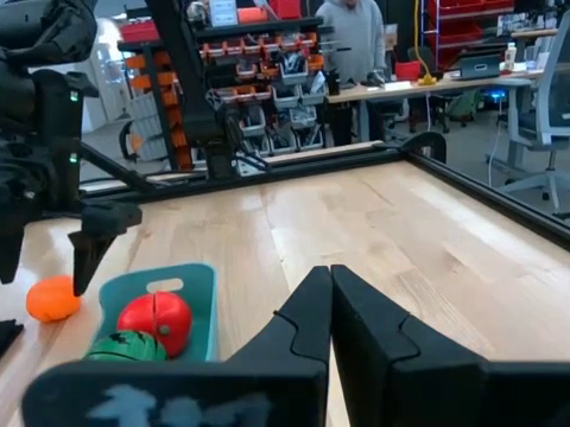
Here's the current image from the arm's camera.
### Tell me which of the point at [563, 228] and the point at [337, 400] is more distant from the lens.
the point at [563, 228]

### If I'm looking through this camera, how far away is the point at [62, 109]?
36.0 centimetres

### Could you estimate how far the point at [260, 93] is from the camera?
213.7 centimetres

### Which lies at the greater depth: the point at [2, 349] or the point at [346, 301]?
the point at [2, 349]

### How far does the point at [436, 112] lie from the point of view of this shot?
360.2 centimetres

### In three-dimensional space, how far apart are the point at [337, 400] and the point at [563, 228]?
32.6 centimetres

